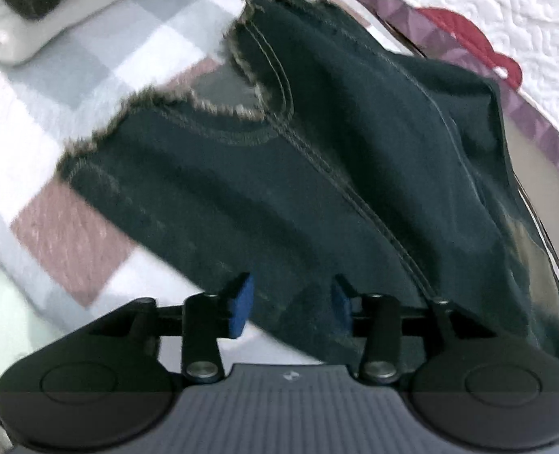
Q: Please identify which of point (183, 222) and point (537, 305) is nearest the camera.
A: point (183, 222)
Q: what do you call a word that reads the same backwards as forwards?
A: it's called a palindrome.
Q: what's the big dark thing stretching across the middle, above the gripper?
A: it's a piece of dark clothing with frayed edges that looks like a pair of shorts.
Q: distance camera the dark shorts @ (306, 172)
Answer in mm. Just the number.
A: 206
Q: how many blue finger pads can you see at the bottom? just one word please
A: two
Q: How far from the camera would you say point (296, 129) is? Answer in mm. Just the number.
A: 210
Q: depth of point (272, 177)
Answer in mm. Just the number.
A: 193
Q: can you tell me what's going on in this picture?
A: a black gripper is held over a dark garment with frayed edges, which is lying on a checked cloth.
